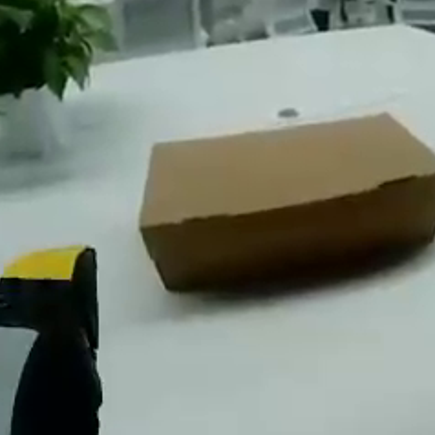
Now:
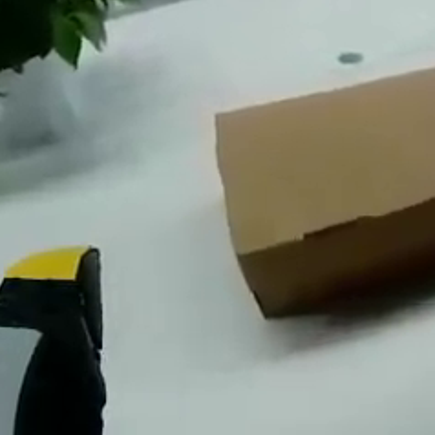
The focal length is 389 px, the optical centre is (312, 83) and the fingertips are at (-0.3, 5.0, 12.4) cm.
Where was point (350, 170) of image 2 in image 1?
[231, 186]
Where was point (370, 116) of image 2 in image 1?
[262, 152]
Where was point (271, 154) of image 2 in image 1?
[184, 172]
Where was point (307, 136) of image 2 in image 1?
[213, 162]
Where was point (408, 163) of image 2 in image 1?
[274, 185]
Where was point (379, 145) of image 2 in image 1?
[259, 172]
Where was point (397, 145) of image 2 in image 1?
[272, 173]
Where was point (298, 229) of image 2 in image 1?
[180, 216]
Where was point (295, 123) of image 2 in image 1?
[208, 153]
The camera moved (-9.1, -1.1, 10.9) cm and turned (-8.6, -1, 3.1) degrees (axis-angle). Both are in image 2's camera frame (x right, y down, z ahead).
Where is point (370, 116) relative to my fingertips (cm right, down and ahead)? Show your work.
Same point in image 1: (262, 152)
Lens distortion: small
With the camera's turn undone = (262, 152) rotated by (8.6, 1, -3.1) degrees = (272, 95)
Disparity in x = 272 − 370 = -98 px
Pixels from centre = 272 − 312 = -40 px
Depth = (focal length × move right − pixels from centre × move ahead) ÷ disparity = (389 × (-9.1) − (-40) × 10.9) ÷ (-98) = (-3539.9 − (-436)) ÷ (-98) = -3103.9 ÷ (-98) = 31.7 cm
Right of the camera = (x − centre x) × depth ÷ focal length = (370 − 312) × 31.7 ÷ 389 = 4.7 cm
Down from the camera = (y − centre y) × depth ÷ focal length = (116 − 83) × 31.7 ÷ 389 = 2.7 cm
From the fingertips = (right, down, depth) − fingertips = (4.7, 2.7, 31.7) − (-0.3, 5.0, 12.4) = (5.0, -2.3, 19.3) cm
Between the fingers? no
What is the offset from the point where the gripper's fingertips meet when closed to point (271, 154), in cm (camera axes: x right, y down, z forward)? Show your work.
Same point in image 1: (184, 172)
Lens distortion: too large to triangulate
Depth ≈ 27.6 cm
Right of the camera = (x − centre x) × depth ÷ focal length = (271 − 312) × 27.6 ÷ 389 = -2.9 cm
Down from the camera = (y − centre y) × depth ÷ focal length = (154 − 83) × 27.6 ÷ 389 = 5.0 cm
From the fingertips = (right, down, depth) − fingertips = (-2.9, 5.0, 27.6) − (-0.3, 5.0, 12.4) = (-2.6, 0.0, 15.2) cm
Between the fingers? no
